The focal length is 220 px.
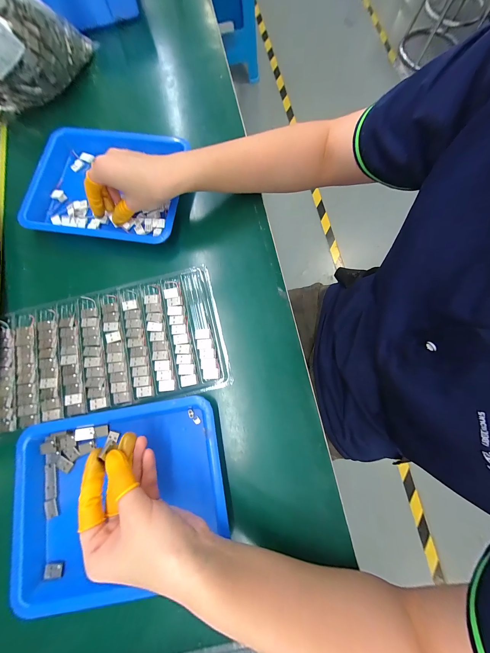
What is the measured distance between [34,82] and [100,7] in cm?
21.6

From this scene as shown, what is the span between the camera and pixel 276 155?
0.933ft

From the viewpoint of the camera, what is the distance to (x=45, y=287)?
31.1 centimetres

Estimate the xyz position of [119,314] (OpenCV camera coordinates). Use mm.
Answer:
(-164, -15, 292)

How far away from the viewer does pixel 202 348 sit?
0.28 meters

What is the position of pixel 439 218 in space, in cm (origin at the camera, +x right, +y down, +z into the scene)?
(17.4, -9.6, 19.9)

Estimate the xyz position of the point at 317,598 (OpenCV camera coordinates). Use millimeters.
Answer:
(61, 230, 189)

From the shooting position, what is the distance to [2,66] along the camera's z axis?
0.31 meters

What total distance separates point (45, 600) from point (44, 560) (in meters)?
0.03

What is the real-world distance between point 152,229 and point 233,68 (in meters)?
1.76

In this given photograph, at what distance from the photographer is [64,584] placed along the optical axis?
22.4cm

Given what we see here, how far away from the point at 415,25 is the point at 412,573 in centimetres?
275.1

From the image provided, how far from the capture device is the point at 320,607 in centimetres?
18.5

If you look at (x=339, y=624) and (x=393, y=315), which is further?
(x=393, y=315)

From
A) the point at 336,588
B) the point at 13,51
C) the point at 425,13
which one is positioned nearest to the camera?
the point at 336,588

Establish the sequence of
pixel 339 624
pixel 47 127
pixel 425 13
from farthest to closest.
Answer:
pixel 425 13
pixel 47 127
pixel 339 624

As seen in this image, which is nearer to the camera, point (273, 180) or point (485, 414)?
point (485, 414)

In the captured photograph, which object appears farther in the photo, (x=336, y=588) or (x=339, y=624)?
(x=336, y=588)

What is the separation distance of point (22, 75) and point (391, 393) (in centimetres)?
69.3

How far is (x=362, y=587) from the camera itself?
0.21 metres

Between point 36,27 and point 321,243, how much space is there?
1.03m

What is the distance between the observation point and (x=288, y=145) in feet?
0.92

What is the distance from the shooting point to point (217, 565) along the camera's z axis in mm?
172
